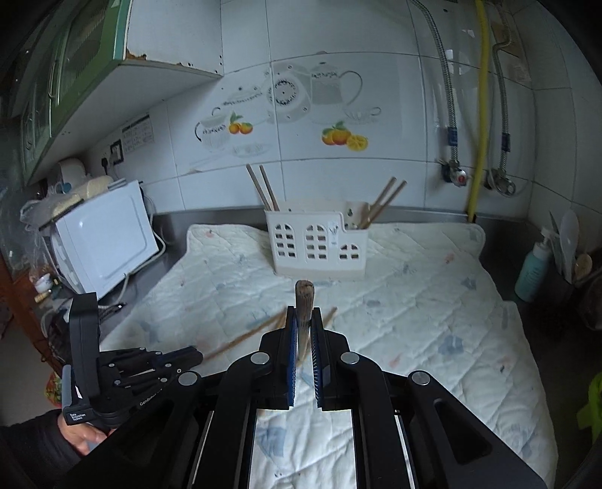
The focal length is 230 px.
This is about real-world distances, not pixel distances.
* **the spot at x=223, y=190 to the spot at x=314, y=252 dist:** 32 cm
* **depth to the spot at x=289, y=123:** 46 cm
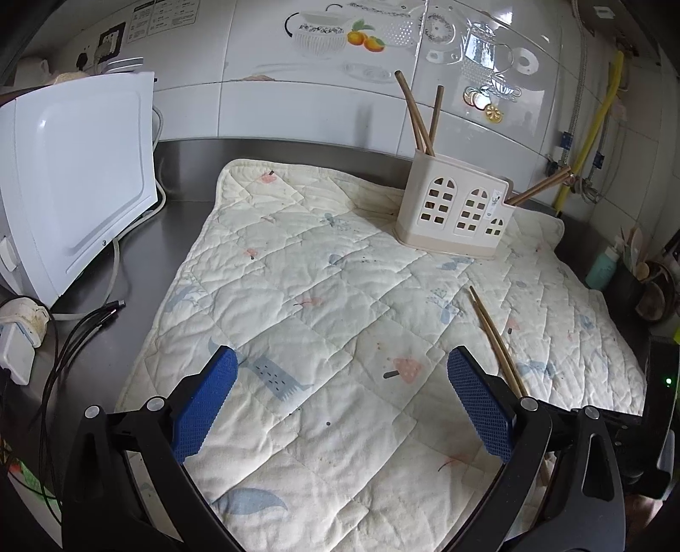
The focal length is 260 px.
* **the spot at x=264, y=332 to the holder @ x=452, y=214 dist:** 31 cm
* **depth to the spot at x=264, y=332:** 22 cm
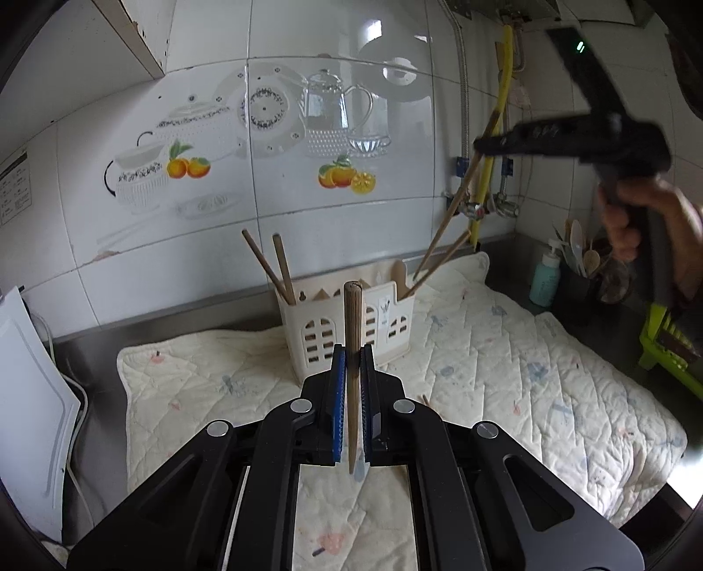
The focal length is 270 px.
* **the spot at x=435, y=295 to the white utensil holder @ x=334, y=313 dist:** 29 cm
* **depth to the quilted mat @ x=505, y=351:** 41 cm
